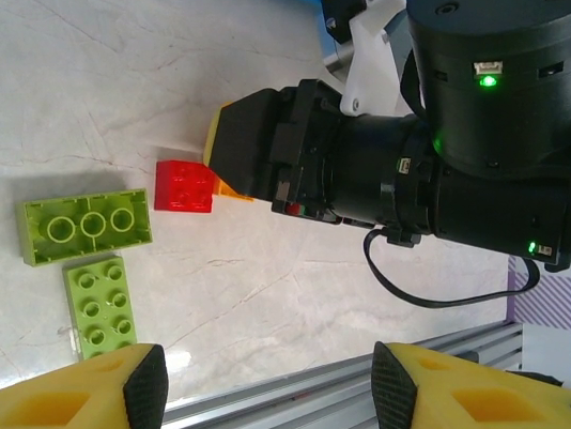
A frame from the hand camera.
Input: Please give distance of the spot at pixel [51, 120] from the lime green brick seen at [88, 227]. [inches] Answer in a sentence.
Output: The distance separating the spot at pixel [51, 120] and the lime green brick seen at [88, 227] is roughly 2.4 inches.
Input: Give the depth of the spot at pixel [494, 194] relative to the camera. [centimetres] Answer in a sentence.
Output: The spot at pixel [494, 194] has a depth from the camera of 17.0 centimetres.
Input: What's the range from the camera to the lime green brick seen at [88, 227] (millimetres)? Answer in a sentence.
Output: From where the picture was taken, the lime green brick seen at [88, 227] is about 215 millimetres away.
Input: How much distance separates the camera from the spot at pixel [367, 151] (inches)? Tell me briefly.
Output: The spot at pixel [367, 151] sits 7.9 inches from the camera.
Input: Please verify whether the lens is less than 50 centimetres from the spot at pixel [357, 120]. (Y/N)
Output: Y
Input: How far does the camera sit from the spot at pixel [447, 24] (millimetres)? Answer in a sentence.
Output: From the lens, the spot at pixel [447, 24] is about 117 millimetres away.
